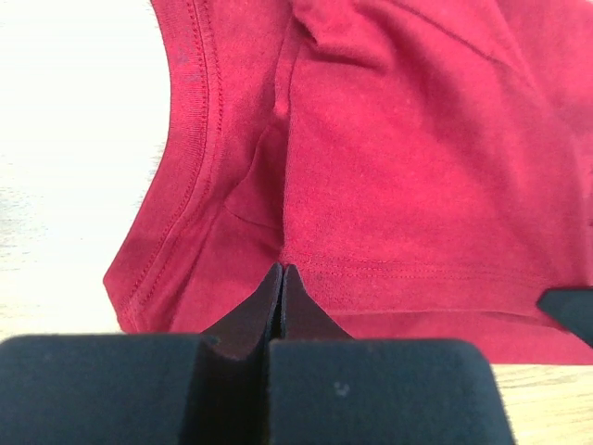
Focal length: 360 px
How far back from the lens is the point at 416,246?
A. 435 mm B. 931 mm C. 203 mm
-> C. 203 mm
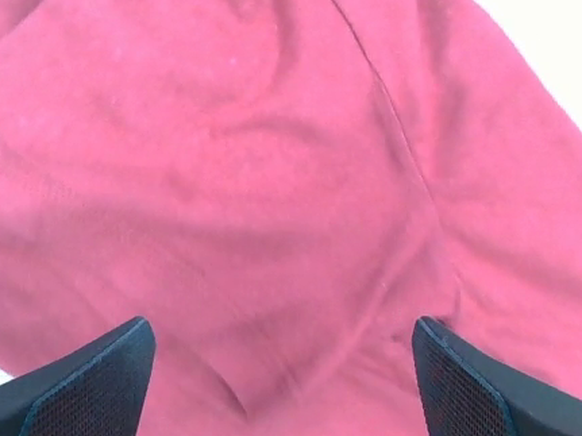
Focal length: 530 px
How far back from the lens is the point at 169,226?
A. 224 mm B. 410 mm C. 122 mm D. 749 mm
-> A. 224 mm
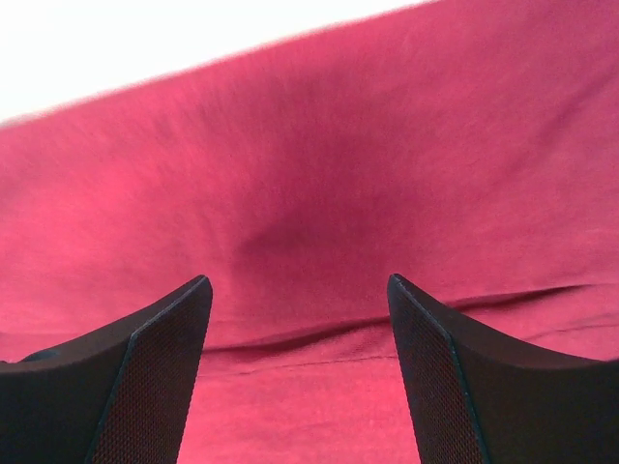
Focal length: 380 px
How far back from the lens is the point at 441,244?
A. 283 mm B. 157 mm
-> B. 157 mm
